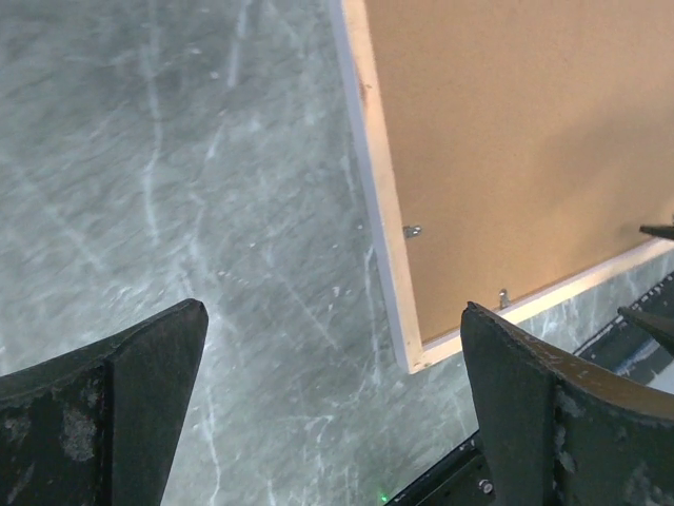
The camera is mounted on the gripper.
Q1. is the surface at (228, 386) closer than 20 centimetres to the camera
A1. No

Q2. is the surface at (167, 239) closer than 59 centimetres to the camera
A2. Yes

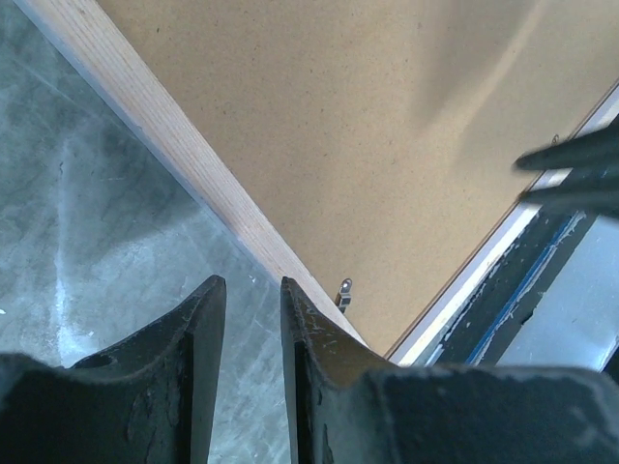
Q3. is the surface at (180, 25) closer than 30 centimetres to the camera
A3. Yes

Q4. is the surface at (472, 100) closer than 10 centimetres to the camera
A4. No

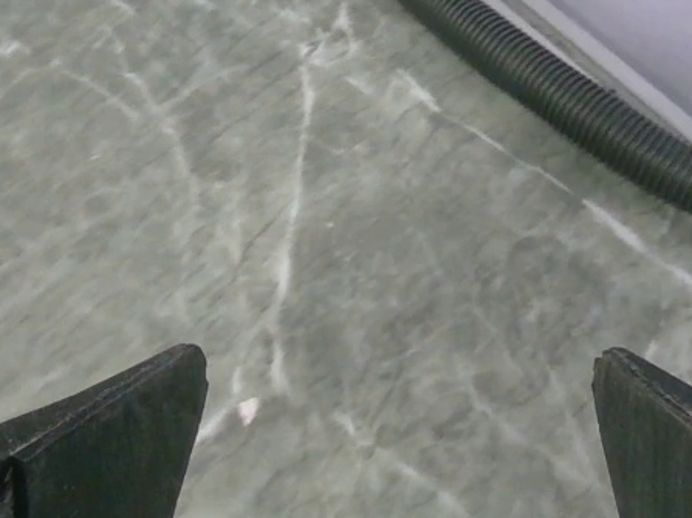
Q5. is the surface at (251, 453) closer than 60 centimetres to the camera
A5. Yes

Q6. is the surface at (41, 224) closer than 47 centimetres to the camera
A6. Yes

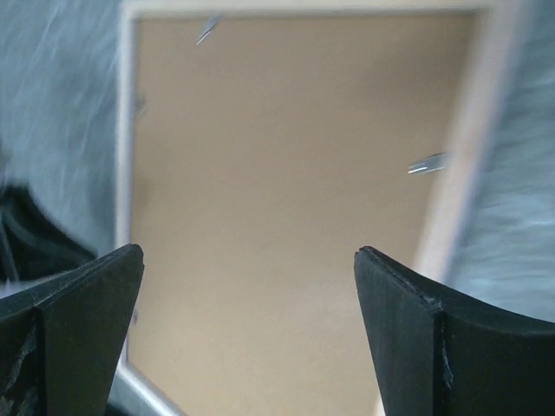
Q7. is the surface at (268, 245) closer than 10 centimetres to the camera
A7. No

Q8. is the surface at (68, 358) closer than 3.8 centimetres to the camera
A8. No

